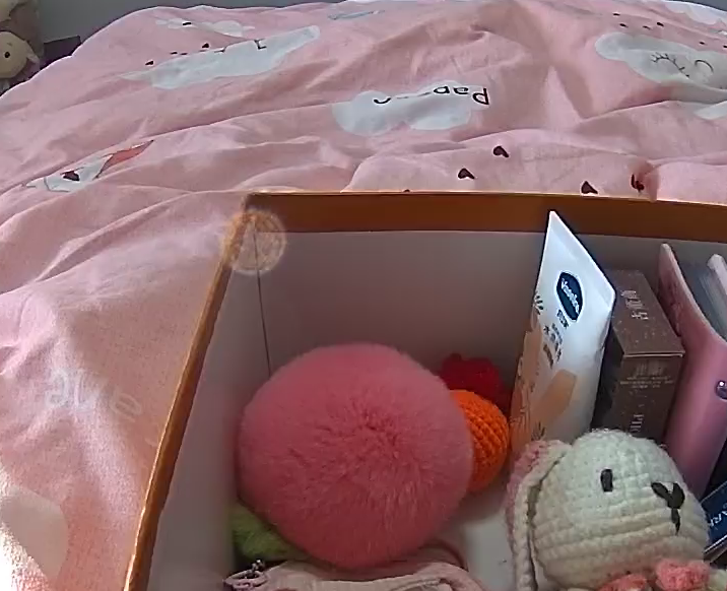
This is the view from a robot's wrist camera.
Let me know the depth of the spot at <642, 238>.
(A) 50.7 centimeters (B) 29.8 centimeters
(B)
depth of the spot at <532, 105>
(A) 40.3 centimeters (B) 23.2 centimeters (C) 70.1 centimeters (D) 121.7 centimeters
(C)
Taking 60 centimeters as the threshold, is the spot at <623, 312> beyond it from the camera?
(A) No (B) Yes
(A)
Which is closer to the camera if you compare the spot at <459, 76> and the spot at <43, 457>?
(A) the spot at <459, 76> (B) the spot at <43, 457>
(B)
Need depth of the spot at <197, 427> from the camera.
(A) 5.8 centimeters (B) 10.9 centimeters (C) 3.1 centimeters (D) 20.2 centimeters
(D)
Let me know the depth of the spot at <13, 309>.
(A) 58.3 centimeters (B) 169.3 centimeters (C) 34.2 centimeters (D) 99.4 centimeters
(C)
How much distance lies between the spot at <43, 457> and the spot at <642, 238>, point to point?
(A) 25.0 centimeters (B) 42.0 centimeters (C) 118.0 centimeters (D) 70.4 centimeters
(A)
